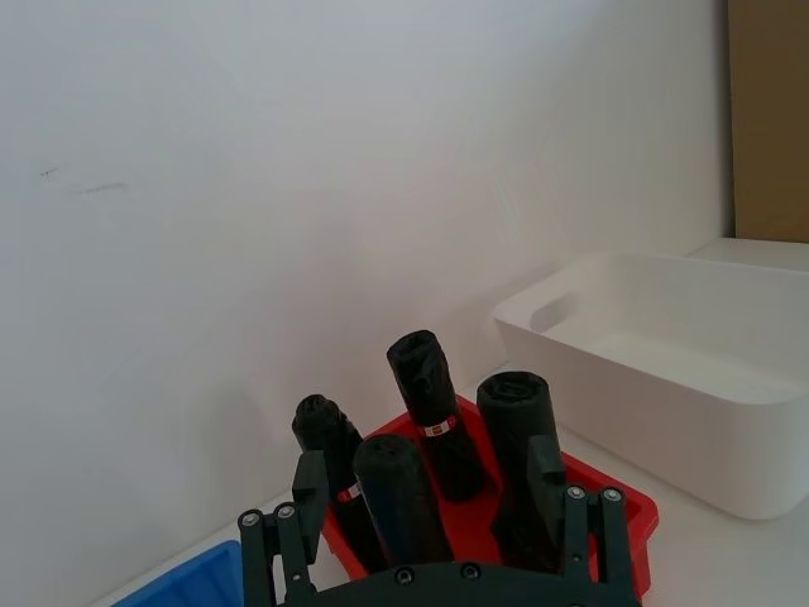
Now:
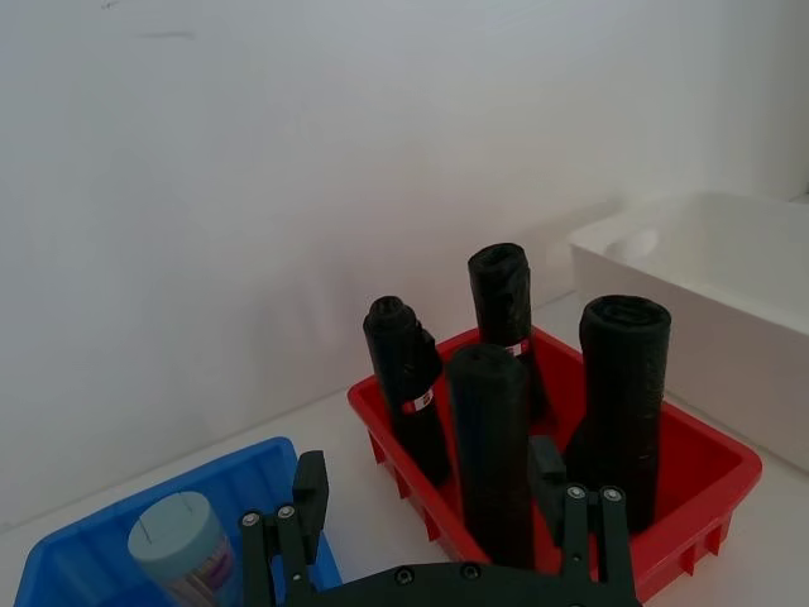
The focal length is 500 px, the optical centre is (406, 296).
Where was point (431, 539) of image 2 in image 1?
out of view
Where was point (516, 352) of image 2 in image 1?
[444, 429]
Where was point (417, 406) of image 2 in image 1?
[352, 494]
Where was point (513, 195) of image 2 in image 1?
[440, 278]
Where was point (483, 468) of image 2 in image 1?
[400, 550]
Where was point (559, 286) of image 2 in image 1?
[500, 353]
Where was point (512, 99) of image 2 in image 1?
[424, 195]
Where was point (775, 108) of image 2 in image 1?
[669, 168]
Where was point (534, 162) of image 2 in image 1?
[454, 246]
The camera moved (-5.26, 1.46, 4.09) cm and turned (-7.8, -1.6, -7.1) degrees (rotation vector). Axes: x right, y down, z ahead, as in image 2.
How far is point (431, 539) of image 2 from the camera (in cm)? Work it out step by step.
In image 1: out of view, so can't triangulate
Depth ≈ 35.3 cm
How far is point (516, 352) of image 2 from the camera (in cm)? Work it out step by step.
In image 1: (444, 429)
Lens distortion: small
Without the rotation = (444, 429) rotated by (7.8, 1.6, 7.1) degrees = (445, 363)
Disparity in x = 445 − 516 = -71 px
Pixels from centre = 445 − 406 = 39 px
Depth = (focal length × move right − pixels from centre × move ahead) ÷ disparity = (500 × (-5.26) − 39 × 4.09) ÷ (-71) = (-2630 − 159.51) ÷ (-71) = -2789.51 ÷ (-71) = 39.3 cm
